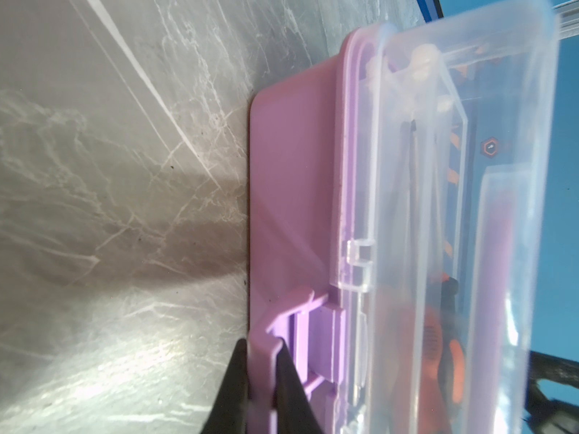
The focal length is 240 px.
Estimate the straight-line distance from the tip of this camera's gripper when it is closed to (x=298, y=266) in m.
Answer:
0.049

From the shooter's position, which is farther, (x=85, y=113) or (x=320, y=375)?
(x=320, y=375)

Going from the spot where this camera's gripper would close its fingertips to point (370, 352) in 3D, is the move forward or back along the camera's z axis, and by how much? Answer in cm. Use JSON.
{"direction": "forward", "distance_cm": 2.1}

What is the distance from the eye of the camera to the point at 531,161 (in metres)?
0.090

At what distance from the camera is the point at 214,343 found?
0.146 metres

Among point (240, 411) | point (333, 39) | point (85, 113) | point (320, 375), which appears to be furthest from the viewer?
point (333, 39)

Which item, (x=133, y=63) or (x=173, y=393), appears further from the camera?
(x=173, y=393)

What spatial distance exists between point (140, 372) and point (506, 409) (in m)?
0.153

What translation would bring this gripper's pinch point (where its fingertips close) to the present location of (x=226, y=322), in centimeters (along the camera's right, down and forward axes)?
(-2.9, 1.3, 5.8)

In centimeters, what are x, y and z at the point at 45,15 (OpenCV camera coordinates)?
(-8.7, -6.7, 7.5)

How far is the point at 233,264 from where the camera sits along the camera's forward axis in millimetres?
153

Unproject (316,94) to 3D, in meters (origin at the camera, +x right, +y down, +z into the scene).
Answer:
(0.012, -0.055, 0.118)

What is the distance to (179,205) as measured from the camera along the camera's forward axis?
0.121 meters

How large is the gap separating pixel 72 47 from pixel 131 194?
2.19 inches

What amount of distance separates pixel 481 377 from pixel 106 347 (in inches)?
6.02

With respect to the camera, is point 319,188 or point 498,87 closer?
point 498,87

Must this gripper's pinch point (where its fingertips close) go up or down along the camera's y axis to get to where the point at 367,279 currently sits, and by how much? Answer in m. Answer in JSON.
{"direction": "up", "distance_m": 0.023}

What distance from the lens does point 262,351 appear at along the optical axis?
3.05 inches

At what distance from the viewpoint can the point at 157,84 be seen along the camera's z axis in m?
0.108

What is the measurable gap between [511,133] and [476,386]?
88 millimetres

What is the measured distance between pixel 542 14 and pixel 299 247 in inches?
4.45

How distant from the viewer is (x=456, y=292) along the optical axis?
0.107 metres

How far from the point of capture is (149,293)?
11.2 centimetres

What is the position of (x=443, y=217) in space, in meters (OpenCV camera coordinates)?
(0.060, 0.000, 0.105)

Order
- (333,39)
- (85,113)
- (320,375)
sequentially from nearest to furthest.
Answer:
(85,113), (320,375), (333,39)

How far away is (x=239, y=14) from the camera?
0.143 m

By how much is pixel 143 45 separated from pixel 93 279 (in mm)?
99
